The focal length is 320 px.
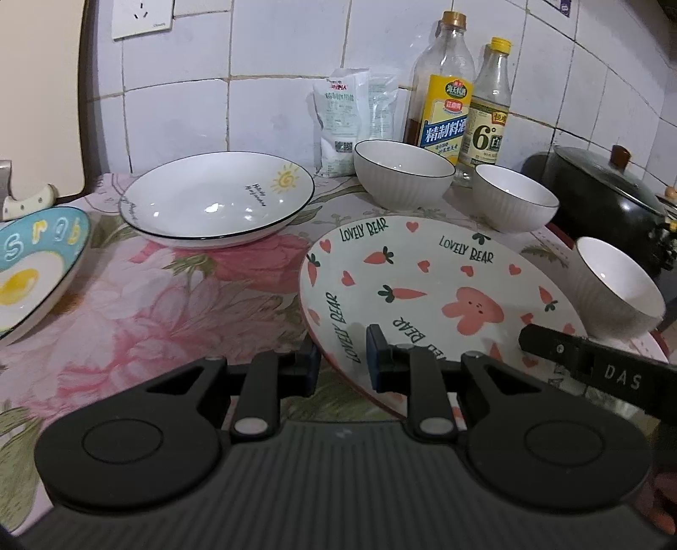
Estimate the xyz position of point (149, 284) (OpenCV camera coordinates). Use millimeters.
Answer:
(-155, 17, 222)

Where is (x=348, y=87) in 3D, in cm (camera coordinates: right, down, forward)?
(0.9, -23.0, 37.2)

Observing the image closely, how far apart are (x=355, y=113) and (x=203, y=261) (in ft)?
0.894

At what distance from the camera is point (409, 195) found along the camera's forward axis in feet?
1.083

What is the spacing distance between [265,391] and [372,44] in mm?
448

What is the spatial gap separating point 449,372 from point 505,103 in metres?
0.471

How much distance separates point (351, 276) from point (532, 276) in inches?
5.95

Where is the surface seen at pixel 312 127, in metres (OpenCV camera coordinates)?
(-0.042, -0.194, 0.424)

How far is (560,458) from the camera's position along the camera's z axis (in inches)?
1.64

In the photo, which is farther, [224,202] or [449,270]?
[224,202]

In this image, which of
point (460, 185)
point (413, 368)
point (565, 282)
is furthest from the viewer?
point (460, 185)

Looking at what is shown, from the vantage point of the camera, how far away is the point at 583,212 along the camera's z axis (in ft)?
1.225

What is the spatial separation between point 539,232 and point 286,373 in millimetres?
421

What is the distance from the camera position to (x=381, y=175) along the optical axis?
319 millimetres

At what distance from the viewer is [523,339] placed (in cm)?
18.7

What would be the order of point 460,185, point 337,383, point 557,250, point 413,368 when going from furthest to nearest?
point 460,185
point 557,250
point 337,383
point 413,368

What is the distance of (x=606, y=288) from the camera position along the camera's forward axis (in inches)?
7.26

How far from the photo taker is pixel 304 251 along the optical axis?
279 millimetres

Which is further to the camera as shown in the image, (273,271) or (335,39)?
(335,39)

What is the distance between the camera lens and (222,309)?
0.702 feet

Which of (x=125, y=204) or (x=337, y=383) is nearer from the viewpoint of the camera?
(x=337, y=383)

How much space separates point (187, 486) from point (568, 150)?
61.3 cm

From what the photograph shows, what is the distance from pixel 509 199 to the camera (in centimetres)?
31.1
